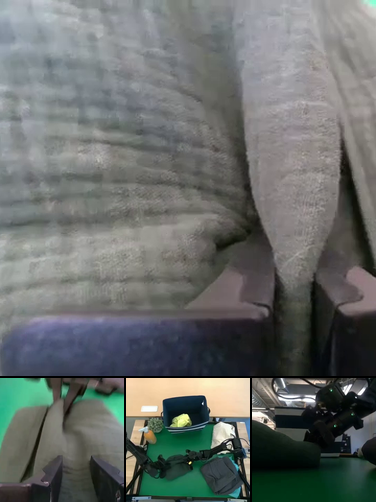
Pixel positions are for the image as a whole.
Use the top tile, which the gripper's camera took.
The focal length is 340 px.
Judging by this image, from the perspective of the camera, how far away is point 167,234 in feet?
0.282

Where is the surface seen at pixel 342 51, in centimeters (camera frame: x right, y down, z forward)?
(5.3, -4.7, 10.9)

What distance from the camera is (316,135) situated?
0.083m

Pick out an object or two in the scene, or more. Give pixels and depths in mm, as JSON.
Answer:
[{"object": "dark olive garment", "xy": [292, 188], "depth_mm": 81}]

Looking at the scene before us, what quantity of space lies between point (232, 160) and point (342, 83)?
4.5 cm

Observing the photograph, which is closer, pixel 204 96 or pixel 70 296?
pixel 70 296

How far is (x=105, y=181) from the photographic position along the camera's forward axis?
0.086m

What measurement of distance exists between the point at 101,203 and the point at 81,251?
0.040 feet

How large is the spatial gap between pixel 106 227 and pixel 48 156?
21 mm

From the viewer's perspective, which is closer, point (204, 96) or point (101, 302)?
point (101, 302)

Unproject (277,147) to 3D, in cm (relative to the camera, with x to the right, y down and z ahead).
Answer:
(2.3, -1.0, 8.5)

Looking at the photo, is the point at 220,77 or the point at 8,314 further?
the point at 220,77

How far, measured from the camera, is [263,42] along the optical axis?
0.312ft

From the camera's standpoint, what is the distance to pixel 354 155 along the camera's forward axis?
0.093 metres

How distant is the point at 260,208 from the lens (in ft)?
0.285

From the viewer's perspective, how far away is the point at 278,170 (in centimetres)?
8.4

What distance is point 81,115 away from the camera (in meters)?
0.088
